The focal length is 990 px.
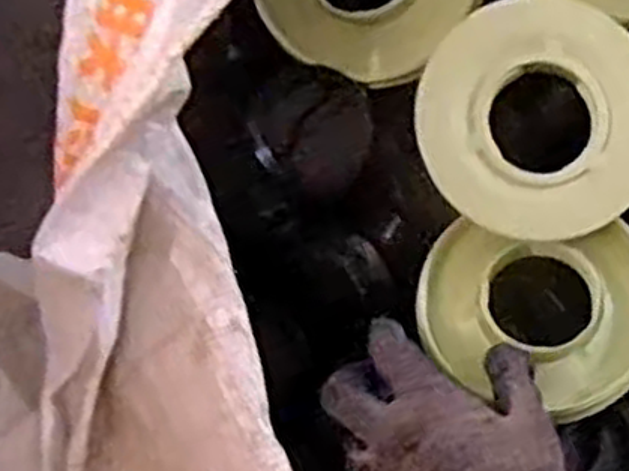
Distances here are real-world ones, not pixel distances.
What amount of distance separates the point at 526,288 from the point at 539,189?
0.177 ft

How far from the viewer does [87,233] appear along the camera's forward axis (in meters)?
0.478

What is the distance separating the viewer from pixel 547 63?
0.531 meters

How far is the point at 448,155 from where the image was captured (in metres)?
0.531

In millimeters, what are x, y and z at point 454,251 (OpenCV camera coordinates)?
(75, 8, 539)

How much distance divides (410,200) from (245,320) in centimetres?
12.3

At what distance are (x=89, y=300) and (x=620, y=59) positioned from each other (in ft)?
0.946

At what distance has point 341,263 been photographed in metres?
0.552

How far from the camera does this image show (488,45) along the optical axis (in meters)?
0.533

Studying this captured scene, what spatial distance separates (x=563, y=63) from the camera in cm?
52.8

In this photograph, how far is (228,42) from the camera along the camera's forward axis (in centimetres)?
57.9

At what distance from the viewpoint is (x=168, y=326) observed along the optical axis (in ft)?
1.637

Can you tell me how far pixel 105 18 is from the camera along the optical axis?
521 mm

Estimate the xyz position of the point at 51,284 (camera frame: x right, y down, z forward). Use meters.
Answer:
(-0.111, 0.024, 0.493)

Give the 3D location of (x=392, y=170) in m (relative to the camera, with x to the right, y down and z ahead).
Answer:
(0.045, -0.036, 0.564)
